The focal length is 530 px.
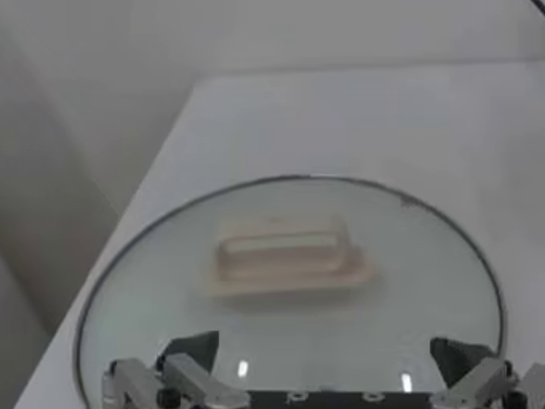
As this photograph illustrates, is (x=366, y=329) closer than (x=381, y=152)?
Yes

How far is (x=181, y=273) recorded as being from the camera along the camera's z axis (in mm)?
386

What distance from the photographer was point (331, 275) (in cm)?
32.5

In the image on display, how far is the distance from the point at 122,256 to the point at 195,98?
27.9cm

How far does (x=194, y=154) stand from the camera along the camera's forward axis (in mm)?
531

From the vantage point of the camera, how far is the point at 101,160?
781 millimetres

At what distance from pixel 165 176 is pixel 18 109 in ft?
1.19

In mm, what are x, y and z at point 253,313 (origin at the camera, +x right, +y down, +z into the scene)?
(-12, 72, 348)

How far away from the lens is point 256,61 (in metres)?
0.66

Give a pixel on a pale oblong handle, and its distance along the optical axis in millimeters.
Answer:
(280, 259), 327 millimeters

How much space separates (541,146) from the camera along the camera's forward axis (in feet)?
1.56

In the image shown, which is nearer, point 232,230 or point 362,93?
point 232,230

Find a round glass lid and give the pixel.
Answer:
(296, 293)

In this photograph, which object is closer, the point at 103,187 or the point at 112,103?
the point at 112,103

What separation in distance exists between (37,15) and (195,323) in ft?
1.64

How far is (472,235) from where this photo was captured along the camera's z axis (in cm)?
39.0

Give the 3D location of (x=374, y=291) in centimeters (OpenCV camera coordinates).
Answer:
(7.0, 5.9, 35.2)

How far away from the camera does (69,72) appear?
0.70 metres

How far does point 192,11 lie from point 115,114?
7.31 inches
